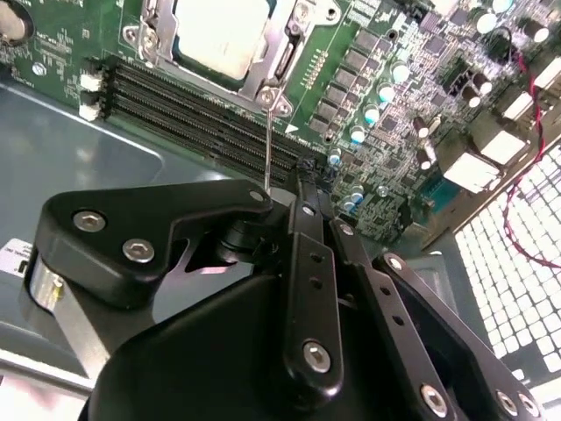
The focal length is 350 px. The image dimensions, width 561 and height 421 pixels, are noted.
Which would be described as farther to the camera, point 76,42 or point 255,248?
point 76,42

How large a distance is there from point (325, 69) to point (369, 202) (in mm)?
95

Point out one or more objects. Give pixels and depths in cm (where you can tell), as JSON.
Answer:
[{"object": "silvery cpu cover", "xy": [285, 53], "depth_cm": 18.0}, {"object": "thin wire locking lever", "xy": [268, 141]}]

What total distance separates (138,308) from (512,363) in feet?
0.47

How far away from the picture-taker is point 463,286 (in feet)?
0.58

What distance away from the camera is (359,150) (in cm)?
21.5

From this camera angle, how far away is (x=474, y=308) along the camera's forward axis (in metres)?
0.16

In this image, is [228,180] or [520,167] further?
[520,167]

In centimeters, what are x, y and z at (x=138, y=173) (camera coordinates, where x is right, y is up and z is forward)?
(-8.6, 2.2, 21.4)

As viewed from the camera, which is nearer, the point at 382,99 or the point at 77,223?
the point at 77,223

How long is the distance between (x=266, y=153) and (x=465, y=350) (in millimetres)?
158

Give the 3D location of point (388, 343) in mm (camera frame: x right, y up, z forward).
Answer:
(23, -29, 74)

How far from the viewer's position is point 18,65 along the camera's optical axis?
213 mm

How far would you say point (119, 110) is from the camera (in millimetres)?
219

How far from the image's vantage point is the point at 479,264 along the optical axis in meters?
0.17

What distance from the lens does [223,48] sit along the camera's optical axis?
0.18 m

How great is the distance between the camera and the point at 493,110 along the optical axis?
181 mm

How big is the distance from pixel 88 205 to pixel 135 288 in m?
0.02
